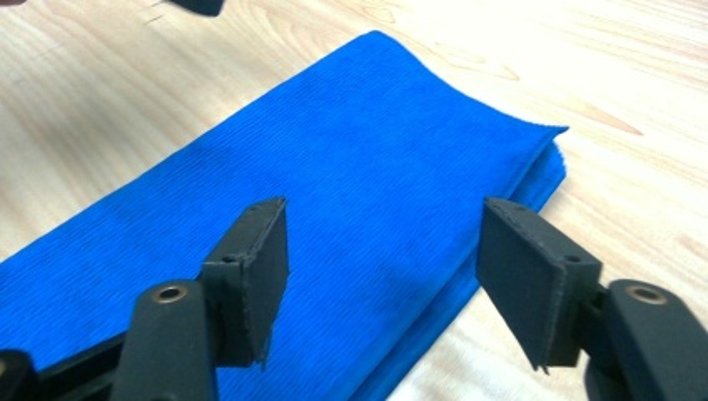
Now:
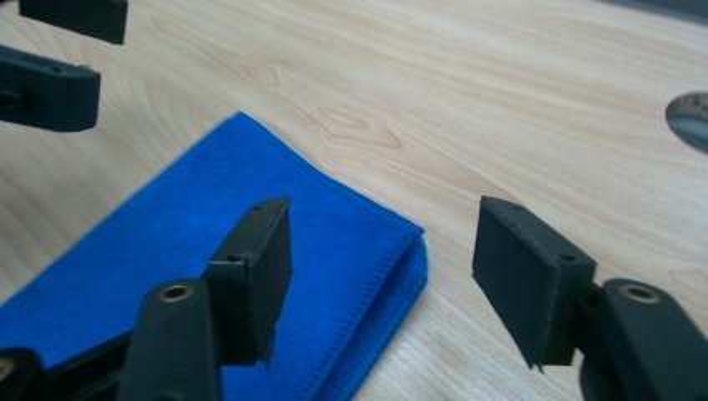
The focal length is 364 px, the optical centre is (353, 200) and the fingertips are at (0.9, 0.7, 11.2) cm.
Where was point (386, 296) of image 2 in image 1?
[529, 184]
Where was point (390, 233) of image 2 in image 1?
[526, 135]
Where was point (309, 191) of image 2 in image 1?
[441, 100]
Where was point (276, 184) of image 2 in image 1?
[409, 93]
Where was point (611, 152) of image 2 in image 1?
out of view
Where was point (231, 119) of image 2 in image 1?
[367, 35]
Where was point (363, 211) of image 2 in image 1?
[496, 118]
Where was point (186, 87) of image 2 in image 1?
[306, 16]
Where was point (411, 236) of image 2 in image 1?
[549, 136]
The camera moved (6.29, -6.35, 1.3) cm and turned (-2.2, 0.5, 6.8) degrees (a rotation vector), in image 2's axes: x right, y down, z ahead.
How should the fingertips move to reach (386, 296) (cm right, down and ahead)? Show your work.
Match in image 1: (529, 184)
Lens distortion: small
Without the rotation = (529, 184) rotated by (2.2, -0.5, -6.8) degrees = (522, 150)
Shift in y = 150 - 296 = -146 px
Pixels from centre = 150 - 200 = -50 px
Depth = (focal length * move down - pixels from centre * move ahead) / shift = (364 * (-6.35) - (-50) * 1.3) / (-146) = (-2311.4 - (-65)) / (-146) = -2246.4 / (-146) = 15.4 cm
Right of the camera = (x - centre x) * depth / focal length = (386 - 353) * 15.4 / 364 = 1.4 cm
Down from the camera = (y - centre y) * depth / focal length = (296 - 200) * 15.4 / 364 = 4.1 cm
From the fingertips = (right, down, depth) - fingertips = (1.4, 4.1, 15.4) - (0.9, 0.7, 11.2) = (0.5, 3.4, 4.2) cm
Between the fingers? no
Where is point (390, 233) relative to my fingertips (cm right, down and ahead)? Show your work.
Match in image 1: (526, 135)
Lens distortion: small
Without the rotation = (526, 135) rotated by (2.2, -0.5, -6.8) degrees = (514, 101)
Shift in y = 101 - 233 = -132 px
Pixels from centre = 101 - 200 = -99 px
Depth = (focal length * move down - pixels from centre * move ahead) / shift = (364 * (-6.35) - (-99) * 1.3) / (-132) = (-2311.4 - (-128.7)) / (-132) = -2182.7 / (-132) = 16.5 cm
Right of the camera = (x - centre x) * depth / focal length = (390 - 353) * 16.5 / 364 = 1.7 cm
Down from the camera = (y - centre y) * depth / focal length = (233 - 200) * 16.5 / 364 = 1.5 cm
From the fingertips = (right, down, depth) - fingertips = (1.7, 1.5, 16.5) - (0.9, 0.7, 11.2) = (0.8, 0.8, 5.3) cm
Between the fingers? no
